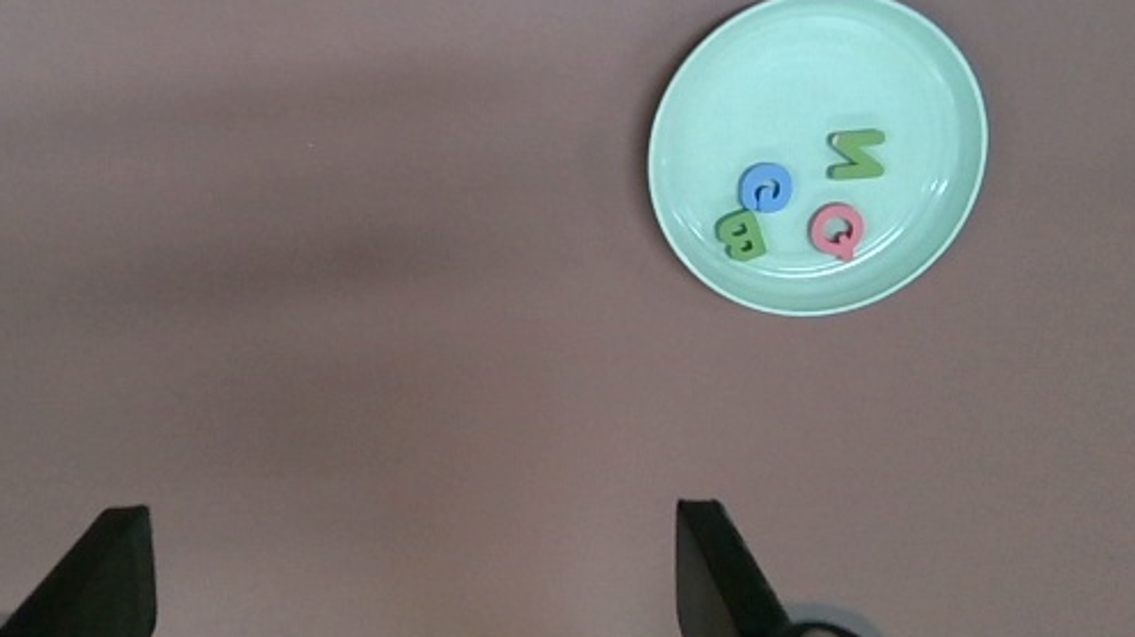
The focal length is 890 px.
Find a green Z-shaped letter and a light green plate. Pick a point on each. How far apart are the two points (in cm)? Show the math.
Green Z-shaped letter: at (858, 168), depth ~ 54.6 cm
Light green plate: at (812, 65), depth ~ 53.4 cm
Offset across the image ~ 7.0 cm
Depth offset = 54.6 - 53.4 = 1.2 cm
Total distance = sqrt(offset across the image**2 + depth offset**2) = sqrt(7.0**2 + 1.2**2) = 7.1 cm
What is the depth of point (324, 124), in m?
0.560
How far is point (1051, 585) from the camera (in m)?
0.614
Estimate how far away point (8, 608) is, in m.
0.667
